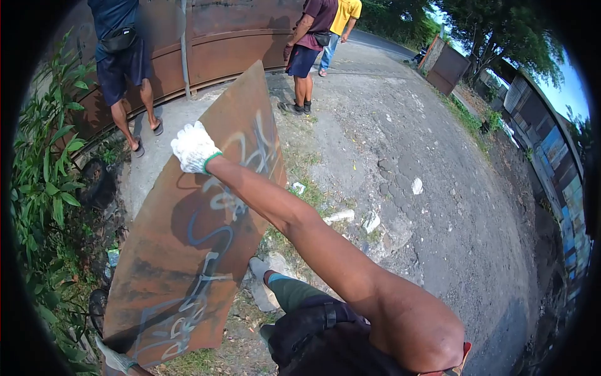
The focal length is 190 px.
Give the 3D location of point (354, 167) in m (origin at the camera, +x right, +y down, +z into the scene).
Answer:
(0.491, -0.233, 1.842)

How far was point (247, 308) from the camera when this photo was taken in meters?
1.050

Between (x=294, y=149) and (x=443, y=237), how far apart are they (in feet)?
6.300

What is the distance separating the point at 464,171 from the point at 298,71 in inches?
122.11

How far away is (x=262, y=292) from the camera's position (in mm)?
1096

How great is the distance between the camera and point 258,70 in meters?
0.622

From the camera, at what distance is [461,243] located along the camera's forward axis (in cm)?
176.9

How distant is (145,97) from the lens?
2.852ft

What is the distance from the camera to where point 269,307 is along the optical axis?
106.3 centimetres

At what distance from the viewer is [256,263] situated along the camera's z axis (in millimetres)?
1163

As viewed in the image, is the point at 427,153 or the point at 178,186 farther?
the point at 427,153

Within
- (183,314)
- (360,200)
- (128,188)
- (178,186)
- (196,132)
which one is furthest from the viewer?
(360,200)

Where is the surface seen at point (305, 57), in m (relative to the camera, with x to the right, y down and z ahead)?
(0.009, -1.107, 1.313)

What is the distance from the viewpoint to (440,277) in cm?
149.8

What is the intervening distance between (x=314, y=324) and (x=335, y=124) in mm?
2004

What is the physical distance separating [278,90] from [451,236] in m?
2.687

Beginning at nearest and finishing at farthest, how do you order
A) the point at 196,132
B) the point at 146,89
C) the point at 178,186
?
the point at 196,132, the point at 178,186, the point at 146,89

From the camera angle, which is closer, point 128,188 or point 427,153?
point 128,188

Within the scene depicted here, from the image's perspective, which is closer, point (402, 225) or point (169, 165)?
point (169, 165)

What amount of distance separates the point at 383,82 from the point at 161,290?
4132mm

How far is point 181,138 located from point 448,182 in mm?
2962

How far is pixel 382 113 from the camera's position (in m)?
2.447

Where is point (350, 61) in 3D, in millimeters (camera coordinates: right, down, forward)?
(922, -2586, 3129)
